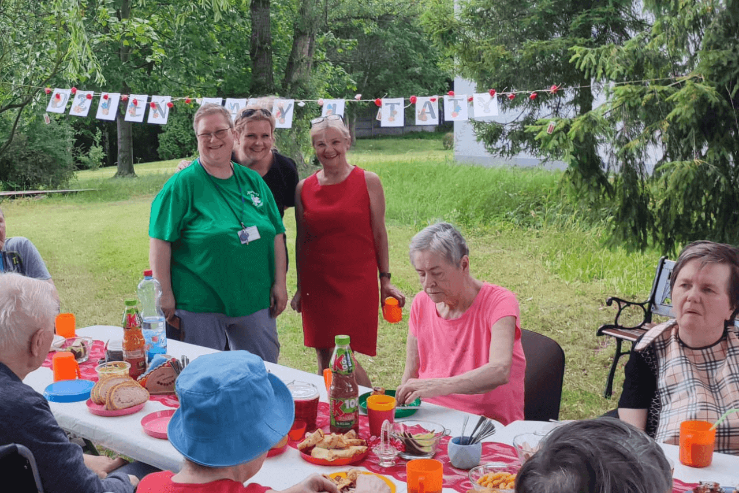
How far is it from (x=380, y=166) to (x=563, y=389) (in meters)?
10.4

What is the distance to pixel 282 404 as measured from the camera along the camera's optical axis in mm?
1542

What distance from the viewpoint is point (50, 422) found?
1779 mm

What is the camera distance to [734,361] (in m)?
2.18

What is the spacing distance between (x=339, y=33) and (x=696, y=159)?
2124 cm

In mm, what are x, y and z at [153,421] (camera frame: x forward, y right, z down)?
(2178, -670, 541)

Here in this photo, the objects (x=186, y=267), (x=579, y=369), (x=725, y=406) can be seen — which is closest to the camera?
(x=725, y=406)

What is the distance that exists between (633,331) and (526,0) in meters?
6.19

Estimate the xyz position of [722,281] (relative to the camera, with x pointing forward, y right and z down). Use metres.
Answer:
(2.17, 1.09, 0.11)

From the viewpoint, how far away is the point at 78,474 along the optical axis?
182 centimetres

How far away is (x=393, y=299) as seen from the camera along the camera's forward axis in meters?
3.53

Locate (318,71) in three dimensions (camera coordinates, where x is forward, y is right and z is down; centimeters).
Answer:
(1545, -111, -385)

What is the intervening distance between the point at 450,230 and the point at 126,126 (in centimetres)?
1633

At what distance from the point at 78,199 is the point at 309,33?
574 cm

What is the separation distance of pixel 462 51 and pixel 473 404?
25.7ft

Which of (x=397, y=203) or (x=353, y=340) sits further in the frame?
(x=397, y=203)

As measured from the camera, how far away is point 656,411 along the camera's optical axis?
89.4 inches

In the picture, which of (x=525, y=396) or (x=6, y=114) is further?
(x=6, y=114)

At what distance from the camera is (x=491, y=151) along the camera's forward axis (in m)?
10.0

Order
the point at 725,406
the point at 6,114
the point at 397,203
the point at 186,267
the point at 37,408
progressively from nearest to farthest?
the point at 37,408, the point at 725,406, the point at 186,267, the point at 397,203, the point at 6,114

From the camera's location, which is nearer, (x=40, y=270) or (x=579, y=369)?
(x=40, y=270)

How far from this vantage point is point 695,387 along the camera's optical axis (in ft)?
7.18

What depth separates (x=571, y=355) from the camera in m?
5.36
